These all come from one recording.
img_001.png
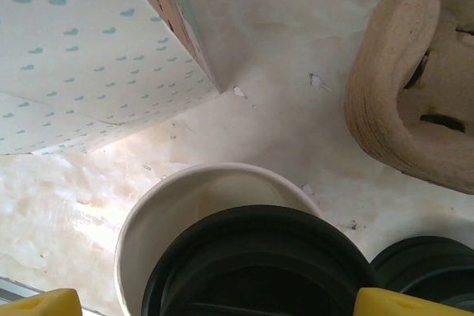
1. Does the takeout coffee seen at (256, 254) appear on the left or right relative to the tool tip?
Right
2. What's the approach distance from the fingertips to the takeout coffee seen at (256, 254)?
Around 10 millimeters
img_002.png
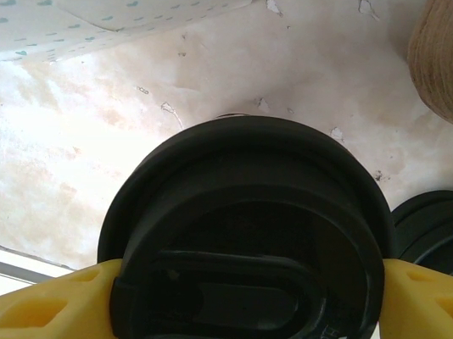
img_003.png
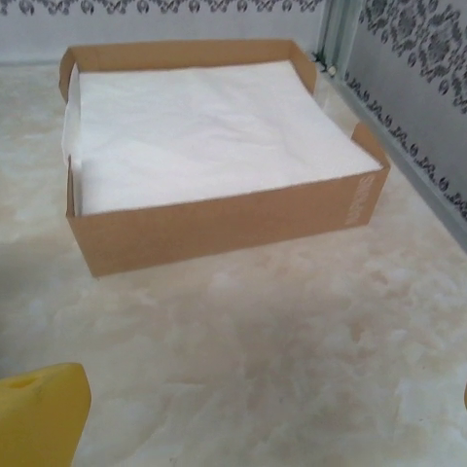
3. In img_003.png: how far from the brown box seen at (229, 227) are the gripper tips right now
Around 168 millimeters
